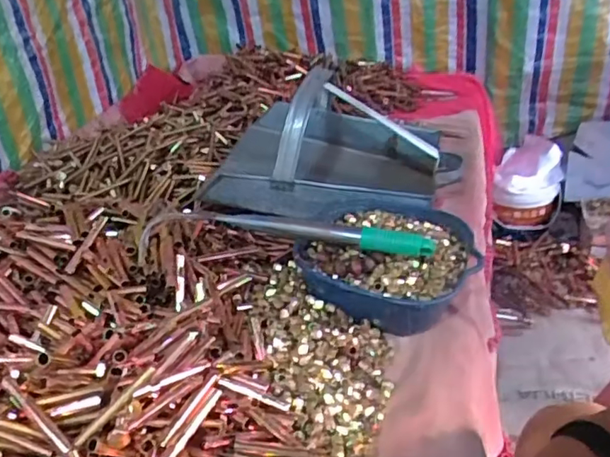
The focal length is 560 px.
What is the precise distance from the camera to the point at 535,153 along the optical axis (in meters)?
1.719

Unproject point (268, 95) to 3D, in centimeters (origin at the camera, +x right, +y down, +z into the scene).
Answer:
(-8.9, -32.5, 137.4)

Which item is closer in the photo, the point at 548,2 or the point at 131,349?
the point at 131,349

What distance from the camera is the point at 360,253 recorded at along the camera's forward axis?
0.687m

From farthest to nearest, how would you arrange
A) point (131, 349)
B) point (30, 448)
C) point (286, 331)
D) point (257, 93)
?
point (257, 93)
point (286, 331)
point (131, 349)
point (30, 448)

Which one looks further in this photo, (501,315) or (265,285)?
(501,315)

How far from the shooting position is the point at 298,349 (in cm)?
61.9

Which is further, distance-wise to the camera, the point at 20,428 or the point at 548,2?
the point at 548,2

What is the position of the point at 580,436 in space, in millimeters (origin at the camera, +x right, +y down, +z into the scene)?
(201, 152, 410)

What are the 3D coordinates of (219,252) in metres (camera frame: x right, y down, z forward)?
(-0.115, 0.032, 0.756)

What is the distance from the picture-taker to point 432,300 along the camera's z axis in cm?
63.1

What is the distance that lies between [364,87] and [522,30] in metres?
0.588

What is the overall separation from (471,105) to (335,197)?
794mm

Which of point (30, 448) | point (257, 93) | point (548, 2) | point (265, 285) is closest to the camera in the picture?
point (30, 448)

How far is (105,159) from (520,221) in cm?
120.3

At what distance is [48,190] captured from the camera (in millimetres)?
1089

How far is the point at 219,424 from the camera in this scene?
0.526 m

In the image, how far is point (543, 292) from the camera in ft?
4.888

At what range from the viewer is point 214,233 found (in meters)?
0.789

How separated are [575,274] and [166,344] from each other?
1.305 metres

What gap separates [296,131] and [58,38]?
31.83 inches

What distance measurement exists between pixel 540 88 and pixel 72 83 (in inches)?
53.98

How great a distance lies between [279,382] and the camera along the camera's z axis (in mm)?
587
